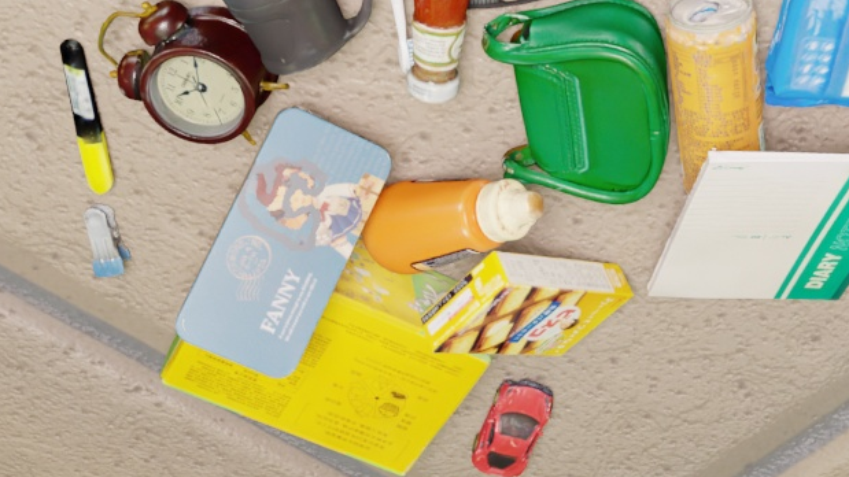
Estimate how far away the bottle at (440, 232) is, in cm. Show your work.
Edges: (363, 226), (537, 220)
Physical size parallel to the image plane ≈ 11.9 cm
Size in the image = sqrt((537 - 363)^2 + (226 - 220)^2) = 174 px
Focal length ≈ 1260 px
Distance from the camera = focal length * physical size / size in the image = 1260 * 11.9 / 174 = 86.2 cm
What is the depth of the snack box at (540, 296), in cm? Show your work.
Edges: (438, 301), (621, 306)
Physical size parallel to the image plane ≈ 13.3 cm
Size in the image = sqrt((621 - 438)^2 + (306 - 301)^2) = 183 px
Distance from the camera = focal length * physical size / size in the image = 1260 * 13.3 / 183 = 91.6 cm
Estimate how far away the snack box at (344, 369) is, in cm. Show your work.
Edges: (175, 340), (434, 438)
Physical size parallel to the image plane ≈ 21.1 cm
Size in the image = sqrt((434 - 175)^2 + (438 - 340)^2) = 277 px
Distance from the camera = focal length * physical size / size in the image = 1260 * 21.1 / 277 = 96.0 cm
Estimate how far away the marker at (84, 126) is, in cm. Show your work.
Edges: (68, 39), (103, 194)
Physical size parallel to the image plane ≈ 11.1 cm
Size in the image = sqrt((103 - 68)^2 + (194 - 39)^2) = 159 px
Distance from the camera = focal length * physical size / size in the image = 1260 * 11.1 / 159 = 88.0 cm
